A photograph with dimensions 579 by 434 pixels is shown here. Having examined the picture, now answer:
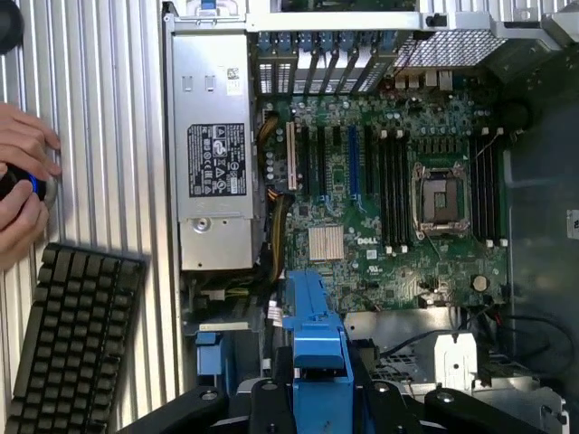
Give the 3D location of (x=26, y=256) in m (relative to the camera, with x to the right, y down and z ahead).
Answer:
(-0.355, 0.048, 0.476)

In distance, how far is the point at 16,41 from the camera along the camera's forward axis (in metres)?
0.475

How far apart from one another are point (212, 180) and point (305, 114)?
0.676 feet

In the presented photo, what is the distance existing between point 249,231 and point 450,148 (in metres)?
0.312

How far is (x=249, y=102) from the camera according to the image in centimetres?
32.0

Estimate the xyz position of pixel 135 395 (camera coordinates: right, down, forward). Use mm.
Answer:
(-208, 237, 479)

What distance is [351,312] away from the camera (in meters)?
0.472

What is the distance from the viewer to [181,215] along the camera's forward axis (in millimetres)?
313

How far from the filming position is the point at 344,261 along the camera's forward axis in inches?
18.51

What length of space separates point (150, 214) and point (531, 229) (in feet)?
1.610

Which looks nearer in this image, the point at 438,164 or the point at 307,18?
the point at 307,18

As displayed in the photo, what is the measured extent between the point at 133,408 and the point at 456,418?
50.1cm

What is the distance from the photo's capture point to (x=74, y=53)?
18.68 inches

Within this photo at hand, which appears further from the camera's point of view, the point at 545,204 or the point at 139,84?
the point at 139,84

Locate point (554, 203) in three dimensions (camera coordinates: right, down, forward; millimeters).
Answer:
(301, -20, 399)

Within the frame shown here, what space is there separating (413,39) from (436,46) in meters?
0.037

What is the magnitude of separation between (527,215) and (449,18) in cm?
26.6

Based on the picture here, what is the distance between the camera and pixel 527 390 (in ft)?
1.295

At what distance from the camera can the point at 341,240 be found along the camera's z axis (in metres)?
0.463

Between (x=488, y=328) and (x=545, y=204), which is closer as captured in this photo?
(x=545, y=204)

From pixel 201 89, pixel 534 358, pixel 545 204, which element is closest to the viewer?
pixel 201 89

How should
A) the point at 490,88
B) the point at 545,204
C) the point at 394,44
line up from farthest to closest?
the point at 490,88 > the point at 545,204 > the point at 394,44

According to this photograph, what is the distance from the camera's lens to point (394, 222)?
18.56 inches
